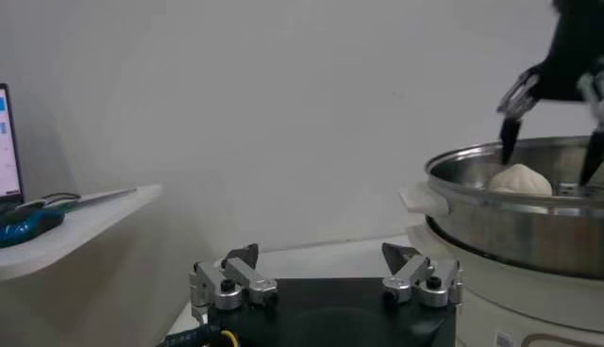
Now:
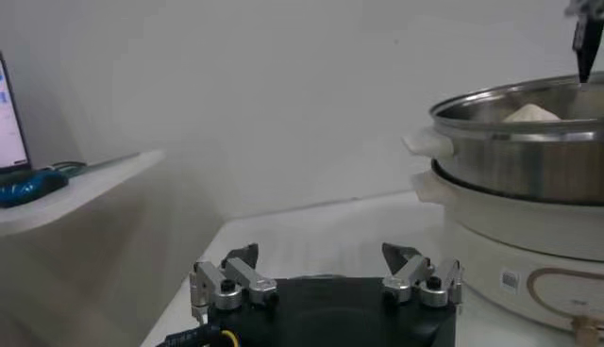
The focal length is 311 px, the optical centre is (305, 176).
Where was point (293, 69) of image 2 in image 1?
[292, 113]
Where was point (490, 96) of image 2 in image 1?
[481, 152]
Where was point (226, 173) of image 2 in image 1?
[222, 210]
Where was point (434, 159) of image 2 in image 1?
[429, 216]
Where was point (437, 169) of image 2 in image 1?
[432, 225]
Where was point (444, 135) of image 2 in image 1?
[439, 194]
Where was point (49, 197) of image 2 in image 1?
[44, 238]
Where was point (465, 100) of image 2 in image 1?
[458, 155]
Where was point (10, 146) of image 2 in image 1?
[5, 178]
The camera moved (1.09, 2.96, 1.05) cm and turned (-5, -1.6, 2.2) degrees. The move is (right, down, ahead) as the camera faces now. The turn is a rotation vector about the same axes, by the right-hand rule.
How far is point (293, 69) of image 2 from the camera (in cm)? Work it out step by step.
Same point in image 1: (292, 113)
Lens distortion: small
With the camera's turn undone = (292, 113) rotated by (5, 1.6, -2.2) degrees = (298, 85)
Disparity in y = 85 - 69 = 16 px
Pixels from centre = 85 - 176 = -91 px
Depth = (focal length * move down - pixels from centre * move ahead) / disparity = (311 * 2.96 - (-91) * 1.05) / 16 = (920.56 - (-95.55)) / 16 = 1016.11 / 16 = 63.5 cm
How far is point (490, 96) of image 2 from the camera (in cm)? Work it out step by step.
Same point in image 1: (481, 152)
Lens distortion: small
With the camera's turn undone = (481, 152) rotated by (5, 1.6, -2.2) degrees = (493, 117)
Disparity in y = 117 - 96 = 21 px
Pixels from centre = 117 - 176 = -59 px
Depth = (focal length * move down - pixels from centre * move ahead) / disparity = (311 * 2.96 - (-59) * 1.05) / 21 = (920.56 - (-61.95)) / 21 = 982.51 / 21 = 46.8 cm
